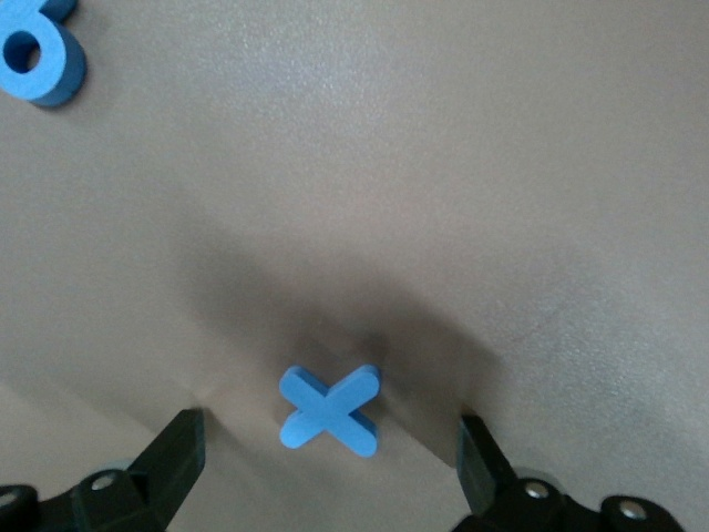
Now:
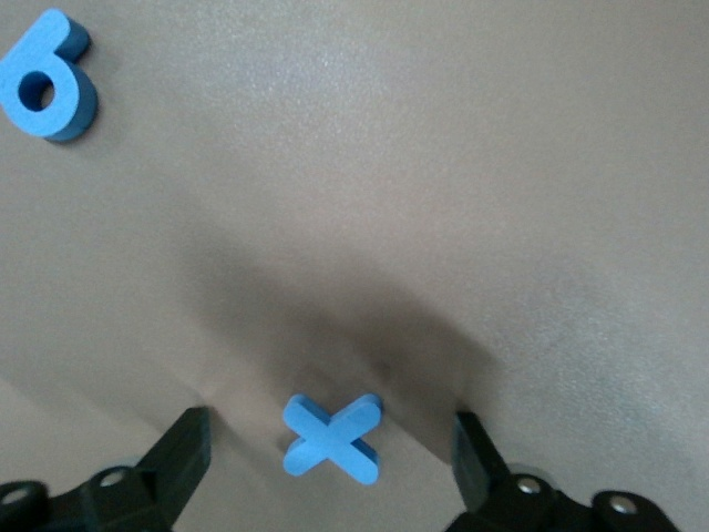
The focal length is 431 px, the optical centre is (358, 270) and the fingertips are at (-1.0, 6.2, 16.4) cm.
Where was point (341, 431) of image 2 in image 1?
[339, 402]
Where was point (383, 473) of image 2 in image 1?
[383, 452]
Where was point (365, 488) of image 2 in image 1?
[363, 461]
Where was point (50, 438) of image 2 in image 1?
[42, 437]
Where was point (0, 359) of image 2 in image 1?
out of view
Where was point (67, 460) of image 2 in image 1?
[60, 462]
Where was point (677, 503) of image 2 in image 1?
[683, 501]
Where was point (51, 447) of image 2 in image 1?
[43, 447]
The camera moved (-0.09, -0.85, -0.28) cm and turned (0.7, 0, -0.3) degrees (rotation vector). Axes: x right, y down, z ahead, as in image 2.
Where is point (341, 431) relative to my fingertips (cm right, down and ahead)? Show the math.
Match in image 1: (339, 402)
Lens distortion: small
Without the rotation = (339, 402) rotated by (-0.7, 0, 0.3) degrees = (338, 408)
Disparity in y = 408 - 431 = -23 px
Pixels from centre = 408 - 270 = 138 px
Depth = (focal length * move down - pixels from centre * move ahead) / disparity = (431 * (-0.85) - 138 * (-0.28)) / (-23) = (-366.35 - (-38.64)) / (-23) = -327.71 / (-23) = 14.2 cm
Right of the camera = (x - centre x) * depth / focal length = (341 - 358) * 14.2 / 431 = -0.6 cm
Down from the camera = (y - centre y) * depth / focal length = (431 - 270) * 14.2 / 431 = 5.3 cm
Offset = (right, down, depth) - fingertips = (-0.6, 5.3, 14.2) - (-1.0, 6.2, 16.4) = (0.4, -0.9, -2.2) cm
If I closed now, would that point be between the fingertips? maybe
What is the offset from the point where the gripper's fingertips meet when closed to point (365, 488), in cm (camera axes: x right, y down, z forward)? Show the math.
Match in image 1: (363, 461)
Lens distortion: small
Without the rotation = (363, 461) rotated by (-0.7, 0, 0.3) degrees = (362, 467)
Disparity in y = 467 - 488 = -21 px
Pixels from centre = 467 - 270 = 197 px
Depth = (focal length * move down - pixels from centre * move ahead) / disparity = (431 * (-0.85) - 197 * (-0.28)) / (-21) = (-366.35 - (-55.16)) / (-21) = -311.19 / (-21) = 14.8 cm
Right of the camera = (x - centre x) * depth / focal length = (365 - 358) * 14.8 / 431 = 0.2 cm
Down from the camera = (y - centre y) * depth / focal length = (488 - 270) * 14.8 / 431 = 7.5 cm
Offset = (right, down, depth) - fingertips = (0.2, 7.5, 14.8) - (-1.0, 6.2, 16.4) = (1.2, 1.3, -1.6) cm
If I closed now, would that point be between the fingertips? maybe
